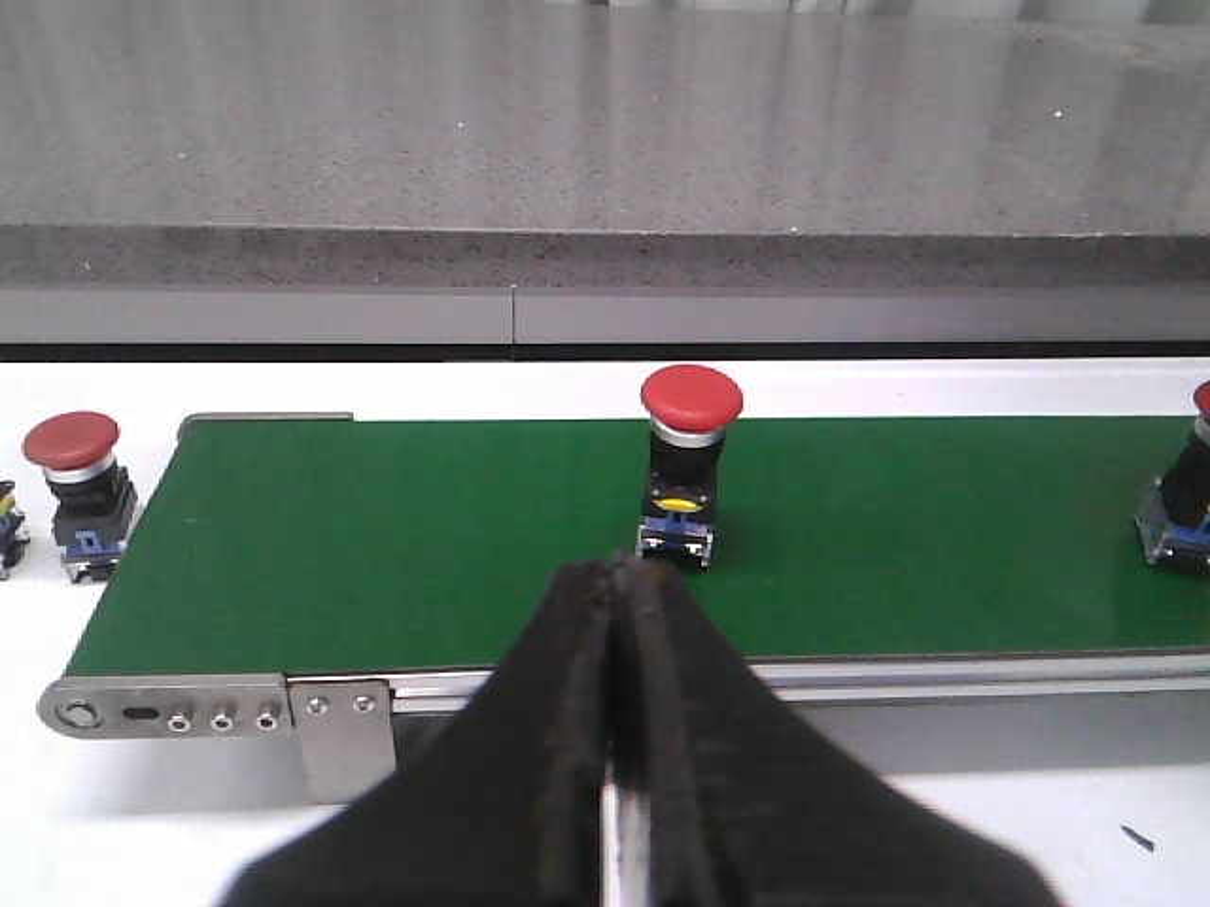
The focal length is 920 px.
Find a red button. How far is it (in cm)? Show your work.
Location: (691, 397)
Opposite edges: (641, 399), (742, 399)
Span in the image = 742 - 641 = 101 px
True span ≈ 3.7 cm
Distance from the camera = focal length × true span / span in the image = 920 × 3.7 / 101 = 33.7 cm
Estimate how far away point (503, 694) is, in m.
0.083
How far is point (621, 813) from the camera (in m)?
0.107
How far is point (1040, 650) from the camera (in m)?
0.344
